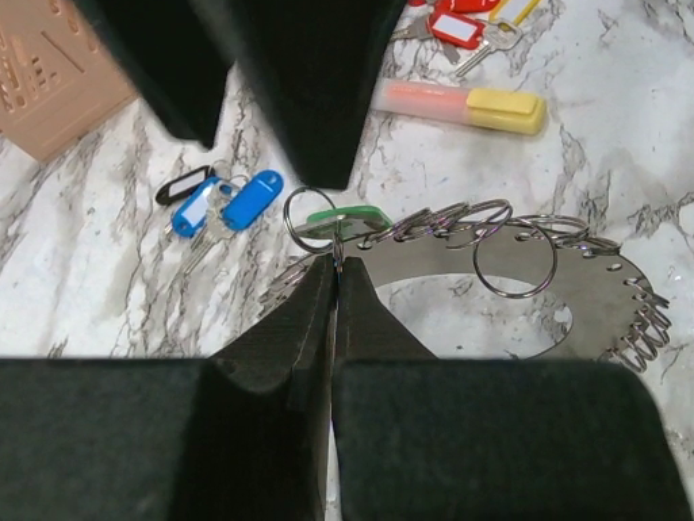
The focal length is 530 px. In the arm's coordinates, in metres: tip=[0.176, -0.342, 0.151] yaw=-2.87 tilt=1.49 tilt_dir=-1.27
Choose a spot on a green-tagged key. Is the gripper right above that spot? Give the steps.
Green-tagged key: at (357, 219)
Where the gripper would land: (444, 394)
Offset right in the picture ≈ 0.006 m, after correcting for the viewing angle (in raw pixels, the point is left of the landing spot)
Offset up in the picture ≈ 0.015 m
Picture right, in the arm's axes = (cos(yaw), sin(yaw)) = (cos(-2.87), sin(-2.87)) = (-0.963, -0.268)
Picture up, in the arm's axes = (-sin(yaw), cos(yaw)) = (0.268, -0.963)
Move = offset right × picture right + offset up × picture up = 0.006 × (-0.963, -0.268) + 0.015 × (0.268, -0.963) = (-0.002, -0.016) m
New position = tip + move = (0.176, -0.342) + (-0.002, -0.016) = (0.174, -0.358) m
Length of the move = √((-0.002)² + (-0.016)²) = 0.016 m
Lined up (within 0.02 m)? 0.016 < 0.02, so yes
